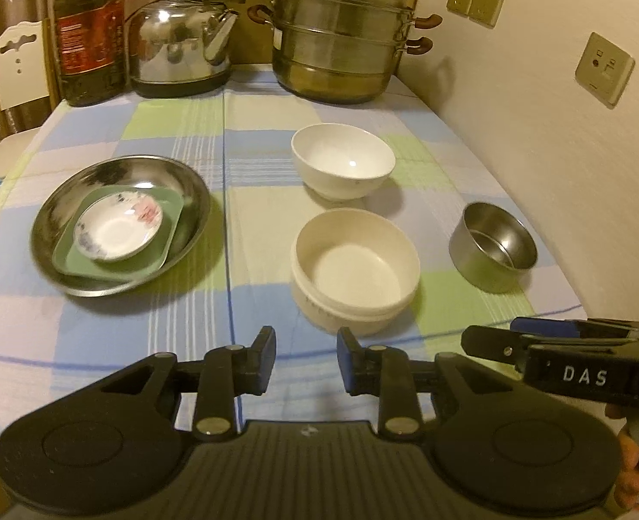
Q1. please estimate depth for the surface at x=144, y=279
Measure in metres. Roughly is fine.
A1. 0.25 m

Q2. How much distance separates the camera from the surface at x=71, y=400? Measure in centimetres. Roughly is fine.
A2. 5 cm

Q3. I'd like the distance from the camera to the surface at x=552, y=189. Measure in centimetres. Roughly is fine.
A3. 41 cm

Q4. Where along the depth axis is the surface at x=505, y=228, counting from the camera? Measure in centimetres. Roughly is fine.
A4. 39 cm

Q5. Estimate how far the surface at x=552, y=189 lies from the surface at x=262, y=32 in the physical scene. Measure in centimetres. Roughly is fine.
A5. 71 cm

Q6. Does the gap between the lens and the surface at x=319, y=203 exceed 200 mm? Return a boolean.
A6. True

